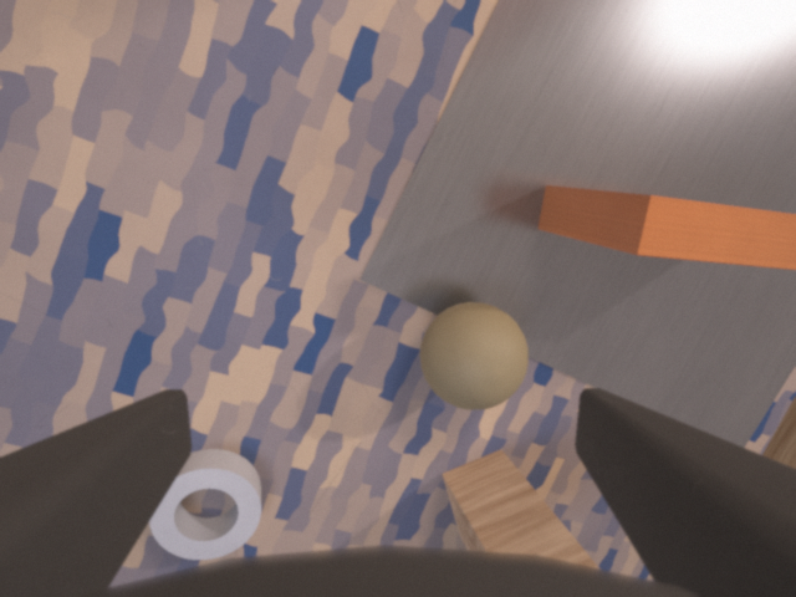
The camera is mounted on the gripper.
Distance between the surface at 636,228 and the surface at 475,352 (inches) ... 4
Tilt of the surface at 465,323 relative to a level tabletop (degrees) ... 63
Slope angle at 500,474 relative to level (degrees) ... 90
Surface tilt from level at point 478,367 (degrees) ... 21
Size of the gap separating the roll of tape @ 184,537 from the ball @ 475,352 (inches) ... 4
